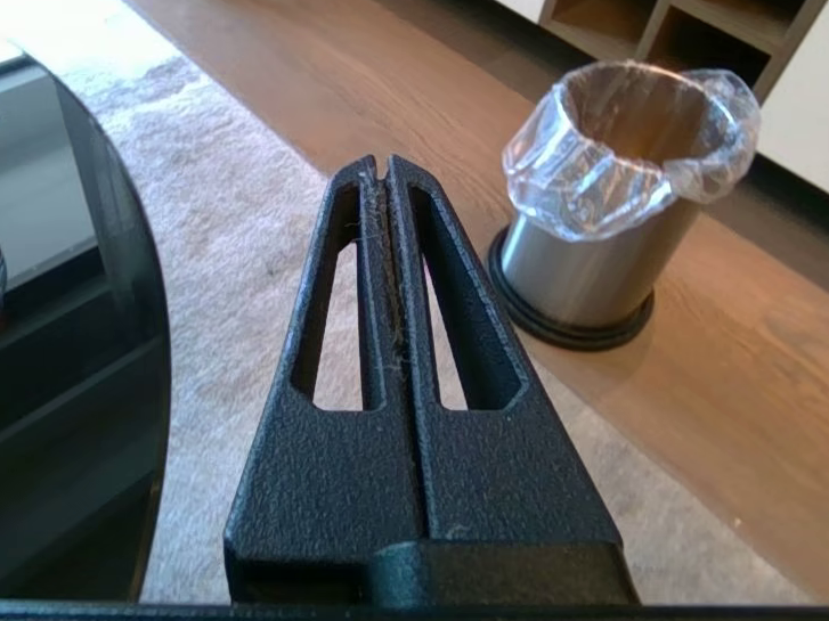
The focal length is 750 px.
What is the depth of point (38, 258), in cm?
47.2
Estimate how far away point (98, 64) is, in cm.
133.7
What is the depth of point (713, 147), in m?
0.84
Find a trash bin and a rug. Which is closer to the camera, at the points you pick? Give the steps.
Trash bin: pixel (668, 127), depth ≈ 90.3 cm
Rug: pixel (228, 186), depth ≈ 114.3 cm
Compare the depths: 90.3 < 114.3
Closer to the camera: trash bin
